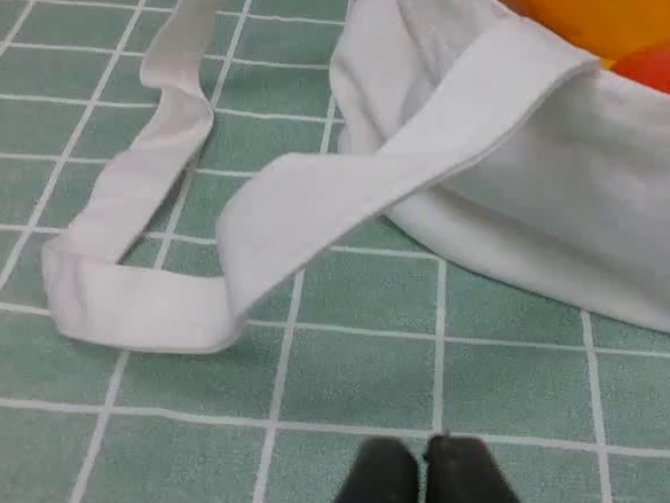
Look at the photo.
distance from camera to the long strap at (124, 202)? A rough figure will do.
36 cm
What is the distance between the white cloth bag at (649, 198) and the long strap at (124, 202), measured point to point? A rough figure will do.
18 cm
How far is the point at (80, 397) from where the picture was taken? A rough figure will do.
30 cm
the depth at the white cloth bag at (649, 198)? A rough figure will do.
27 cm
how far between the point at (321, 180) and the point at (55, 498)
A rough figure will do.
11 cm
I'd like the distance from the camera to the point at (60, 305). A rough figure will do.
30 cm
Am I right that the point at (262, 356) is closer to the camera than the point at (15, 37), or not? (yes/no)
Yes
